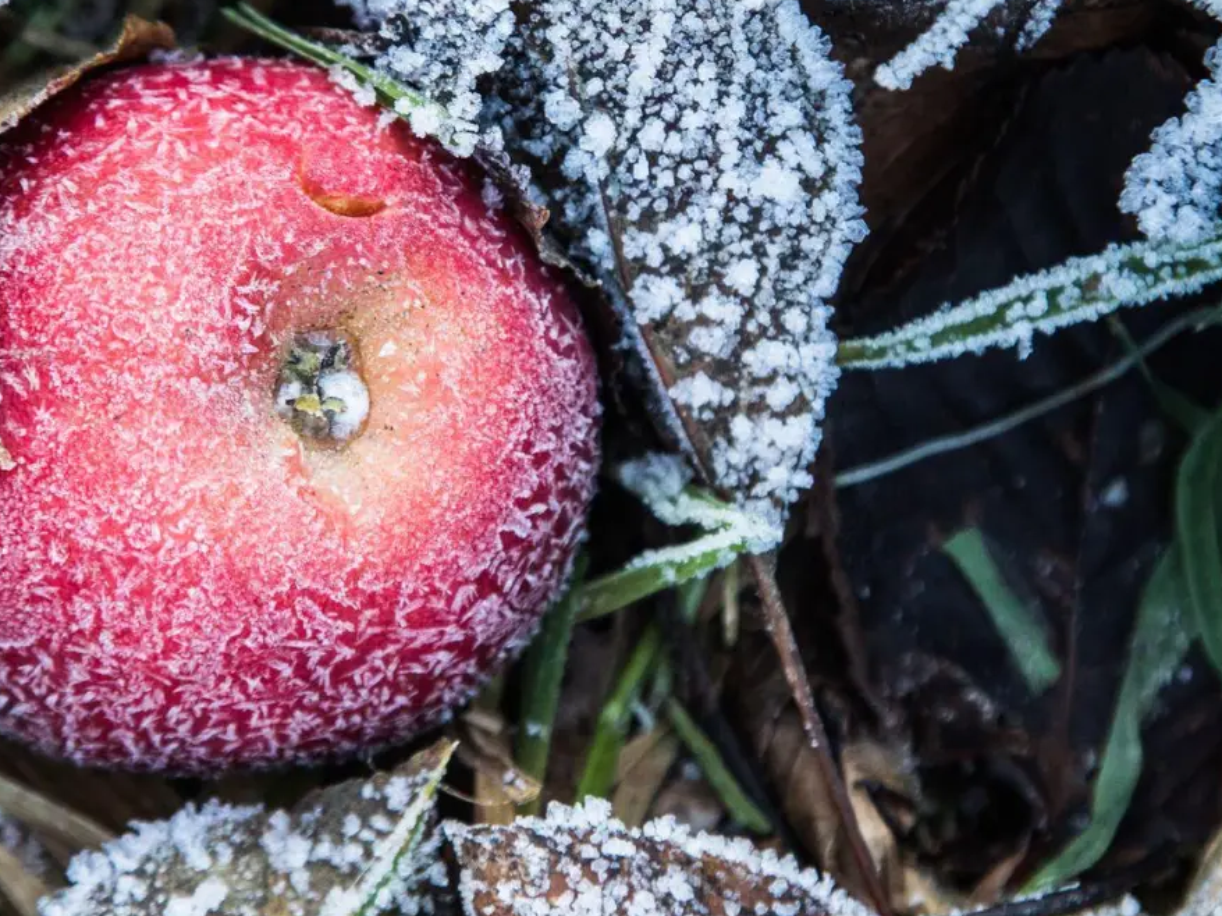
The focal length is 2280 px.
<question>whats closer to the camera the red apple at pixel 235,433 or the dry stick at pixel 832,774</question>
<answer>The red apple</answer>
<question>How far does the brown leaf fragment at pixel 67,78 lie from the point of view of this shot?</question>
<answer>Roughly 0.202 meters</answer>
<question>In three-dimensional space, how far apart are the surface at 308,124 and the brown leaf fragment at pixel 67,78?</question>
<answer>Roughly 0.022 meters</answer>
